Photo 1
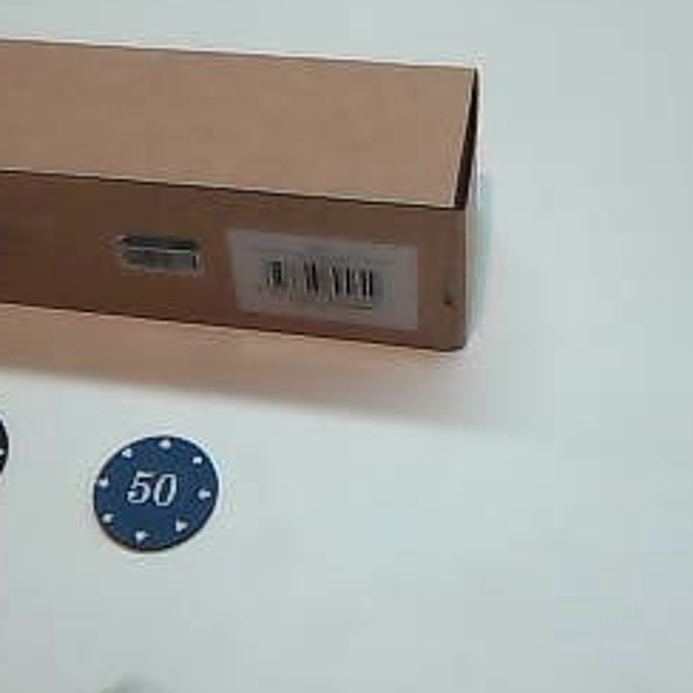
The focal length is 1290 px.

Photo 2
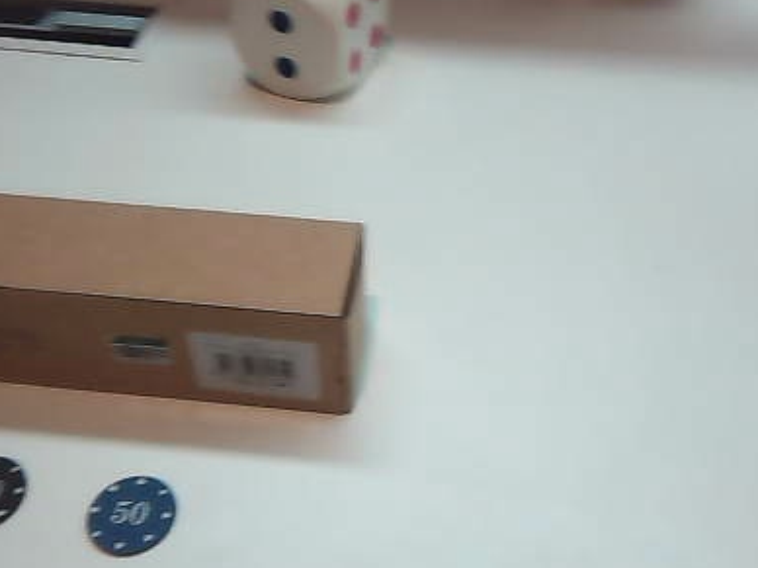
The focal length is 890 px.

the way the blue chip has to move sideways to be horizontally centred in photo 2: right.
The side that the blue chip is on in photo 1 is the left.
